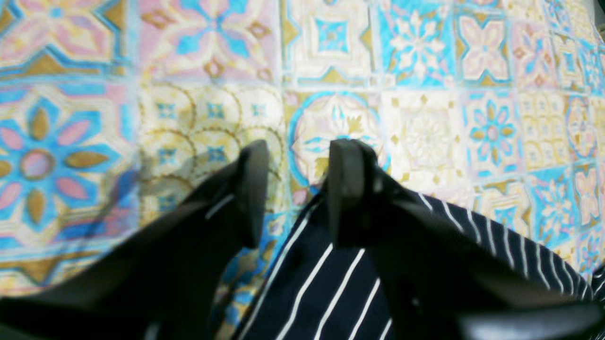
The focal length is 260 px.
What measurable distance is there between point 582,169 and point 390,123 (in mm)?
293

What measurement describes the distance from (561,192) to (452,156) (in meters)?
0.175

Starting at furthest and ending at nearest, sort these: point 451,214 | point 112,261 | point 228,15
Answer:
1. point 451,214
2. point 228,15
3. point 112,261

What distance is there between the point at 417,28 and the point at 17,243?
32.1 centimetres

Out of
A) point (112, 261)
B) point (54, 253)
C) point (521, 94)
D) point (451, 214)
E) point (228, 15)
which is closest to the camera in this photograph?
point (112, 261)

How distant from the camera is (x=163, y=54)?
16.0 centimetres

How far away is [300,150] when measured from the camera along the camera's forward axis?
7.23 inches

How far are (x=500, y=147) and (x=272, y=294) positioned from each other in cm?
26.1

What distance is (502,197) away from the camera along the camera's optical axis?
254 mm

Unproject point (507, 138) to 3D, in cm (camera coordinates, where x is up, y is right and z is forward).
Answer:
(3.6, 20.9, 26.6)

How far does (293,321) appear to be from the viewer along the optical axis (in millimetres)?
168

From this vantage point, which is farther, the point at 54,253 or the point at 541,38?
the point at 541,38

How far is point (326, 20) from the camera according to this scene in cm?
20.2

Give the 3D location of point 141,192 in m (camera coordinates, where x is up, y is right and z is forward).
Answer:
(-0.012, -0.097, 0.149)

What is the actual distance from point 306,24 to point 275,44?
0.106ft

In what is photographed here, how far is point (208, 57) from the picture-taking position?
168mm

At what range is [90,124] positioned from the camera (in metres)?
0.144

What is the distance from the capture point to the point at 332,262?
7.20 inches

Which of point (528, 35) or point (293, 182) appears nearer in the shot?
point (293, 182)

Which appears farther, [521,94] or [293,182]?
[521,94]

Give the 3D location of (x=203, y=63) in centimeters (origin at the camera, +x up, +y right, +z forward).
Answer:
(7.0, -6.8, 16.6)

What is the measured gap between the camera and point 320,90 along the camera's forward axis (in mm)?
195

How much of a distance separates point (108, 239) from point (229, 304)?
0.079 m
